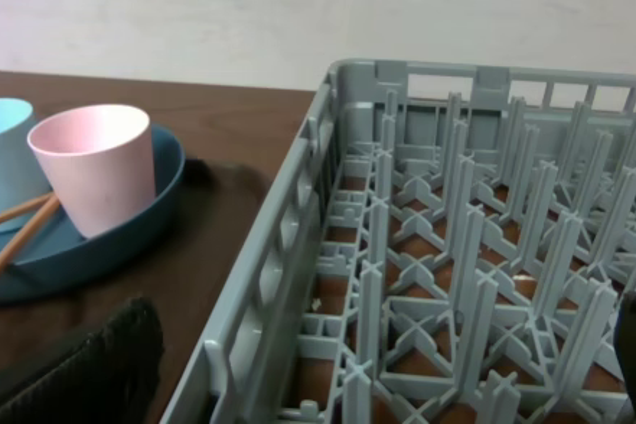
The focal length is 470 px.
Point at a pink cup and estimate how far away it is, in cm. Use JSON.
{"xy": [98, 183], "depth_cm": 31.1}
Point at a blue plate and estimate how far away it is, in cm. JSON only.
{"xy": [59, 260], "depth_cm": 27.9}
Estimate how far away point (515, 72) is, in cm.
42.9
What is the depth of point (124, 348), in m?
0.083
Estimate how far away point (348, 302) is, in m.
0.295
